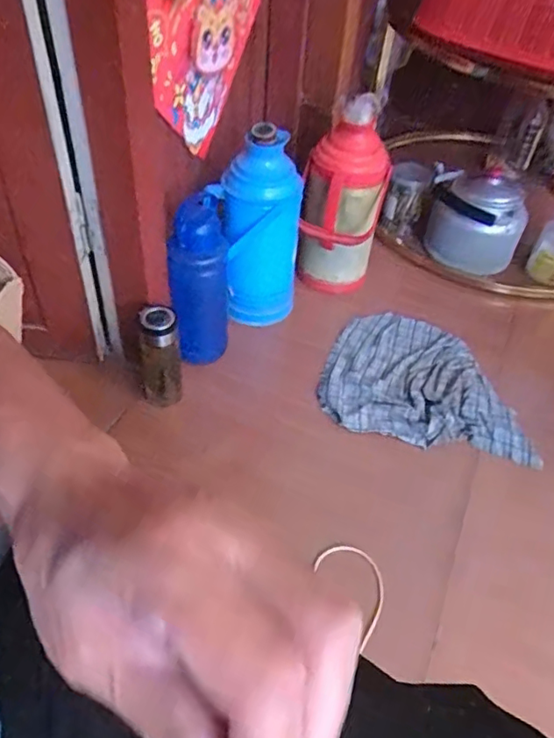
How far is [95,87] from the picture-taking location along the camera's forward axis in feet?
2.34

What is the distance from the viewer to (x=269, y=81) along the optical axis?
43.36 inches

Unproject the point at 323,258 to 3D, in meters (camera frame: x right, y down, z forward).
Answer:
(0.098, -0.233, 1.207)

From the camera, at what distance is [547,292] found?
1300mm

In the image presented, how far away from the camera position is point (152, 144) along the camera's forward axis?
0.79m

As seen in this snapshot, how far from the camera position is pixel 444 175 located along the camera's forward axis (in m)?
1.27

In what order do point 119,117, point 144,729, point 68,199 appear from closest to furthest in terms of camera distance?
point 144,729 < point 119,117 < point 68,199

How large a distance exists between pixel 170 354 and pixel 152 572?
786 mm

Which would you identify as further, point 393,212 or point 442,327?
point 393,212

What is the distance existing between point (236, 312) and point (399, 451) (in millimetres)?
416

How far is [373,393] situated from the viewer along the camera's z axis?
105.5 cm

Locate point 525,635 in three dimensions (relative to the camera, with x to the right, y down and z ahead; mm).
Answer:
(341, 366, 790)

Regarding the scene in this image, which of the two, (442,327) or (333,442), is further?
(442,327)

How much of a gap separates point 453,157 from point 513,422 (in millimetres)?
988

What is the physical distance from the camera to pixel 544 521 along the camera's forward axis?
35.72 inches

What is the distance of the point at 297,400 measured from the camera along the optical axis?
1059 mm

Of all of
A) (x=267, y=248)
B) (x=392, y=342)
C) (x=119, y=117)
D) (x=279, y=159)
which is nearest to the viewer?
(x=119, y=117)

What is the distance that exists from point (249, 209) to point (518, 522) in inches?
26.13

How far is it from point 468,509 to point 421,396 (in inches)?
9.32

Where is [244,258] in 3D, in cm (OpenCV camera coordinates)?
(-6.1, -20.6, 106.7)

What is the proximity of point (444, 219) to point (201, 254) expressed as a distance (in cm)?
61.7

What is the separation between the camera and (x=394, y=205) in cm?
132.4

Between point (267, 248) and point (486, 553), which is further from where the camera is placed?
point (267, 248)
